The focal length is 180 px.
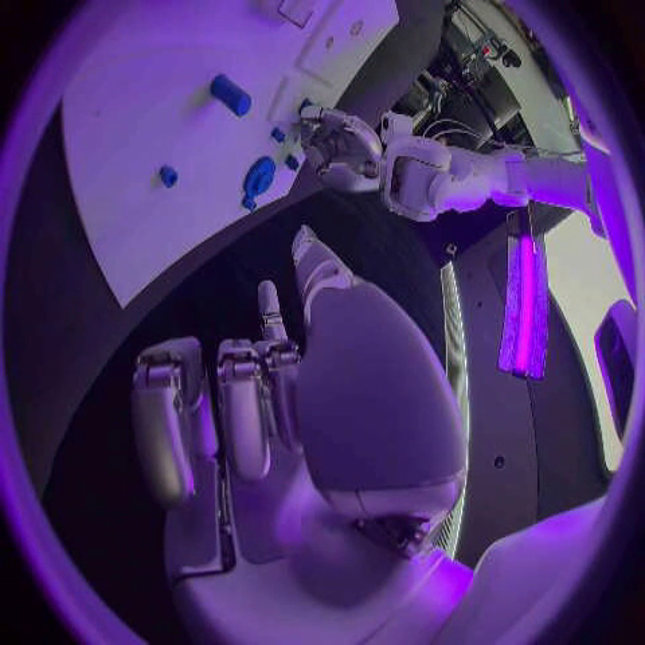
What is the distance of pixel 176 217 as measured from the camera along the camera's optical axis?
6.29 inches

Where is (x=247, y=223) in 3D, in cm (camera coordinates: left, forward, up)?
(15.0, 35.6, 17.2)

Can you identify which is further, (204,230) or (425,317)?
(425,317)

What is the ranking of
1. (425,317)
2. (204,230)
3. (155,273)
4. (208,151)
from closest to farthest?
(208,151)
(155,273)
(204,230)
(425,317)

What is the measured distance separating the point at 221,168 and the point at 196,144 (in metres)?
0.06

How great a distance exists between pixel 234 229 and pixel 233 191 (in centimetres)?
10.0

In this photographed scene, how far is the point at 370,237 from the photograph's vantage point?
143.3 centimetres

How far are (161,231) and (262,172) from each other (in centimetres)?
16.0

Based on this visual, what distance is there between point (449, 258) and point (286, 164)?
112.37 inches

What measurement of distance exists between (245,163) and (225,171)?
0.04m

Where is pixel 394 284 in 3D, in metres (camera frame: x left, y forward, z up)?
(-0.649, 1.425, 0.258)

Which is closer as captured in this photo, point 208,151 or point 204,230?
point 208,151

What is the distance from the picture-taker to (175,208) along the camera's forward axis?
150mm

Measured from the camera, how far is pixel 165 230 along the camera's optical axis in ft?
0.51

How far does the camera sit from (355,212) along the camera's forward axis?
55.97 inches

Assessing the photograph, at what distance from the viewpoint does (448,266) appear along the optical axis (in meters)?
2.25

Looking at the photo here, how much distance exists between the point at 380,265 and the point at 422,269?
0.94 m

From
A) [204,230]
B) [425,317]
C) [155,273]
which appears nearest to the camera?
[155,273]

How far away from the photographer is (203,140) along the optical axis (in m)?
0.12

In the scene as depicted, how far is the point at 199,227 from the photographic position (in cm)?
21.5

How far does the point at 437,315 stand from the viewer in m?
1.81

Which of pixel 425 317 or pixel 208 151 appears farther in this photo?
pixel 425 317

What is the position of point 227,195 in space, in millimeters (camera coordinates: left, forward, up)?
(131, 223, 150)
